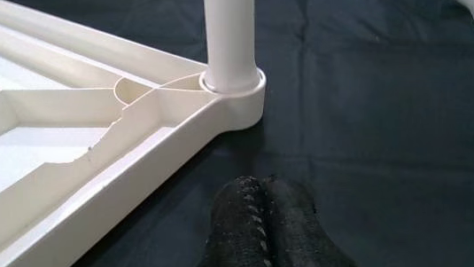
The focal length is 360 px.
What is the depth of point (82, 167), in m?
0.24
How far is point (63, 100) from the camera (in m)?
0.30
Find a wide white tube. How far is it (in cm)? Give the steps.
Position in the image: (231, 74)
Opposite edges: (206, 35), (253, 35)
Span in the image = 253 - 206 = 47 px
Actual span ≈ 3.4 cm
Depth = focal length * actual span / span in the image = 360 * 3.4 / 47 = 26.0 cm
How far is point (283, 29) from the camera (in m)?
0.45
